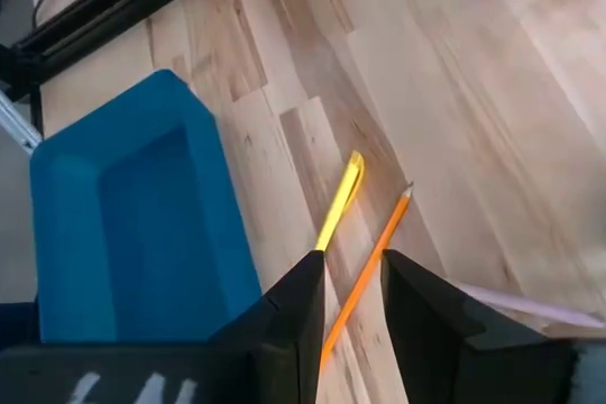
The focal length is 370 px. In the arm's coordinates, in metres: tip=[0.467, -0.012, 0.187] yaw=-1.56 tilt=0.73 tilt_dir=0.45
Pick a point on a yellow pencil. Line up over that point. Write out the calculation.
Yellow pencil: pixel (341, 202)
Where the gripper would land: (425, 292)
Offset right in the image: about -0.063 m
Offset up in the image: about 0.077 m
Image right, in the arm's axes = (cos(yaw), sin(yaw)) = (cos(-1.56), sin(-1.56)) = (0.011, -1.000)
Image up, in the arm's axes = (-sin(yaw), cos(yaw)) = (1.000, 0.011)
Move = offset right * image right + offset up * image up = -0.063 * (0.011, -1.000) + 0.077 * (1.000, 0.011) = (0.076, 0.064) m
New position = tip + move = (0.467, -0.012) + (0.076, 0.064) = (0.543, 0.052) m
Length of the move = sqrt(0.076^2 + 0.064^2) = 0.099 m
Already lined up (within 0.02 m)? 0.099 >= 0.02, so no
